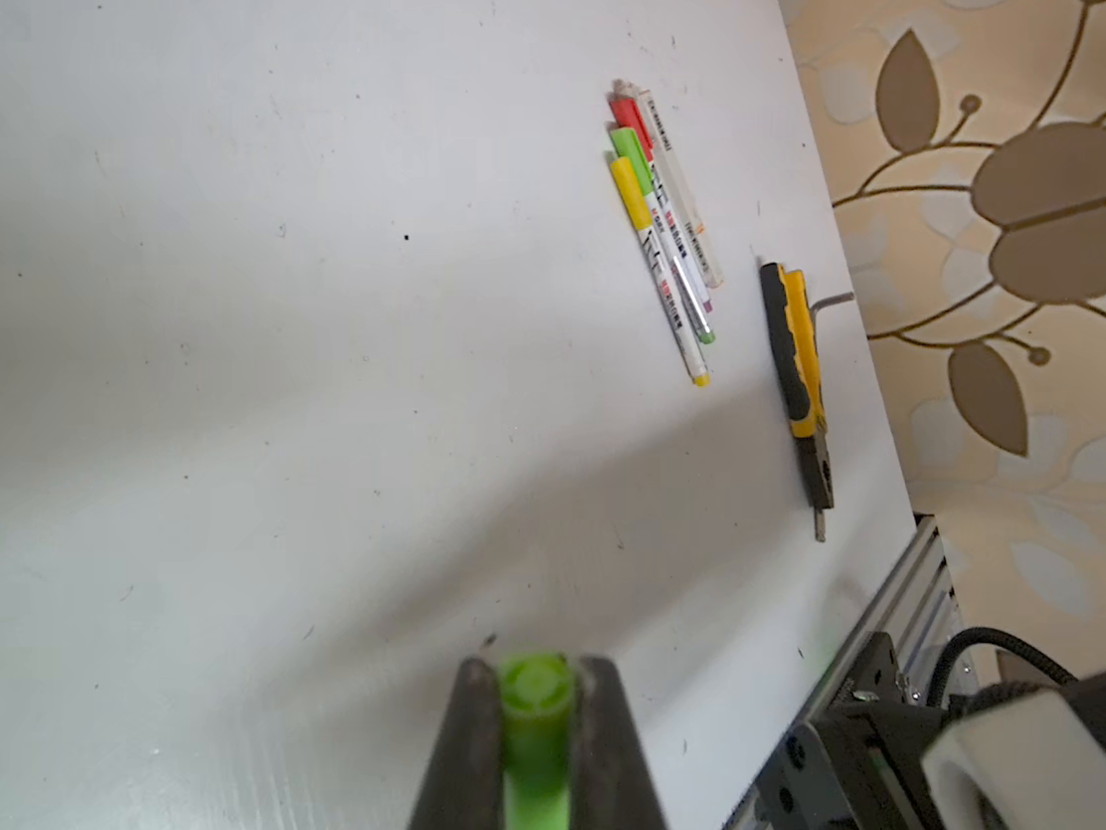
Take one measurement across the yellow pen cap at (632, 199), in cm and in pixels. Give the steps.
Real span: about 4.3 cm
Edges: (617, 159), (645, 230)
Apparent span = sqrt((645 - 617)^2 + (230 - 159)^2) = 76 px
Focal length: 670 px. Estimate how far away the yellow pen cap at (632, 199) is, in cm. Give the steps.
Distance from the camera = focal length * real span / apparent span = 670 * 4.3 / 76 = 37.9 cm
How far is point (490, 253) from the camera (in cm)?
31.9
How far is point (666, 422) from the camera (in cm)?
39.3
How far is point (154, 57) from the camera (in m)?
0.226
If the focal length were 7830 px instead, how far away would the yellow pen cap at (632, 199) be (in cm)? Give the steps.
Distance from the camera = focal length * real span / apparent span = 7830 * 4.3 / 76 = 443.0 cm
